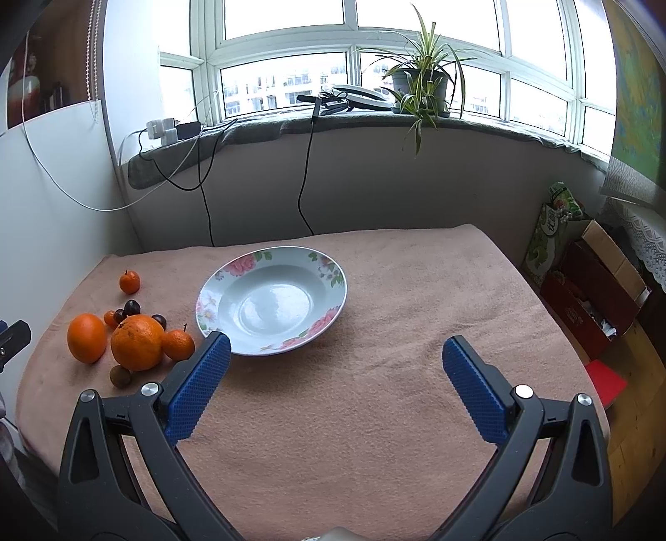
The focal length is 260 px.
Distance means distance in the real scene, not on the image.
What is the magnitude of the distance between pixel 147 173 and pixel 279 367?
0.559 m

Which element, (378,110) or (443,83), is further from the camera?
(378,110)

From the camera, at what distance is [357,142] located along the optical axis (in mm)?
479

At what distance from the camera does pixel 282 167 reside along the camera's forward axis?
49.5 cm

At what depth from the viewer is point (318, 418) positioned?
18.6 cm

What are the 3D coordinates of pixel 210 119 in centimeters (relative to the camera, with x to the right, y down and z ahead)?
(-61.3, -70.8, 101.0)

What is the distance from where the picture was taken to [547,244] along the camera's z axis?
0.566 metres

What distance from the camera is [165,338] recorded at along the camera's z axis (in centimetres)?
22.4

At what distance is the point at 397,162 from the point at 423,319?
36.6 centimetres

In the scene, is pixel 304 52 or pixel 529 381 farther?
pixel 304 52

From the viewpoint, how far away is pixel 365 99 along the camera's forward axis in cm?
64.3

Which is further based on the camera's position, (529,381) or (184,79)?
(184,79)

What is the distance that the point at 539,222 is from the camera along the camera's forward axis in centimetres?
59.3

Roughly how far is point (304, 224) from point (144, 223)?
446 millimetres

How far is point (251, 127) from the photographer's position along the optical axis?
449 millimetres

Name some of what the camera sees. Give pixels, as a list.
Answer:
- potted green plant (421, 83)

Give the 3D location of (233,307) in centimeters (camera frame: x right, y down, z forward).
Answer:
(-12.4, 5.5, 29.4)

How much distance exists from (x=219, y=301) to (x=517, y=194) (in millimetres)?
737
